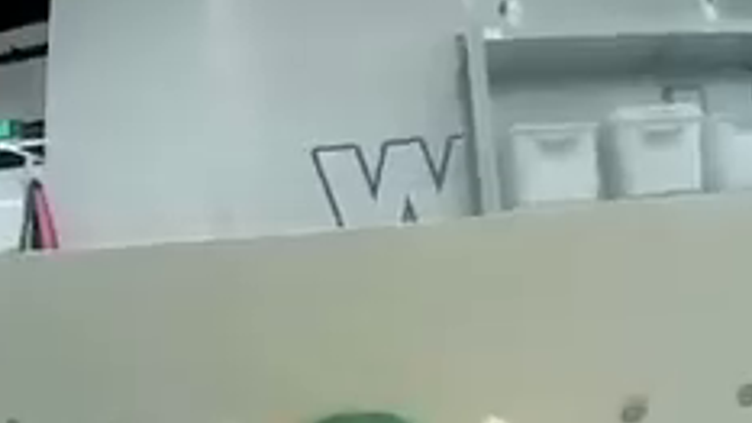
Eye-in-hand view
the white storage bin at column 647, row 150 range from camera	1.940 metres.
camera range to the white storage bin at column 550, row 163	1.998 metres.
